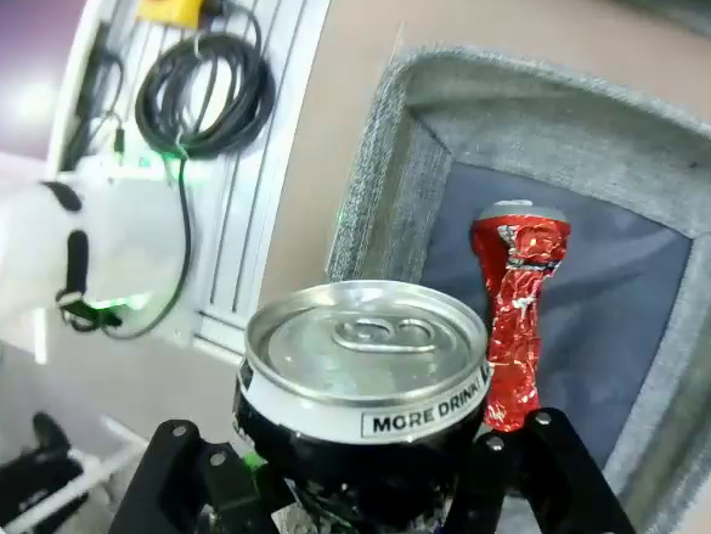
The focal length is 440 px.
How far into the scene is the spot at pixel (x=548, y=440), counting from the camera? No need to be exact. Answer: Approximately 10 cm
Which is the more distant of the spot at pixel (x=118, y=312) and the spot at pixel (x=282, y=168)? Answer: The spot at pixel (x=118, y=312)
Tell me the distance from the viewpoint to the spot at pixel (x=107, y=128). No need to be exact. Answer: Approximately 47 cm
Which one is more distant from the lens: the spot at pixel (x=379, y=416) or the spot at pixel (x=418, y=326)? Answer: The spot at pixel (x=418, y=326)
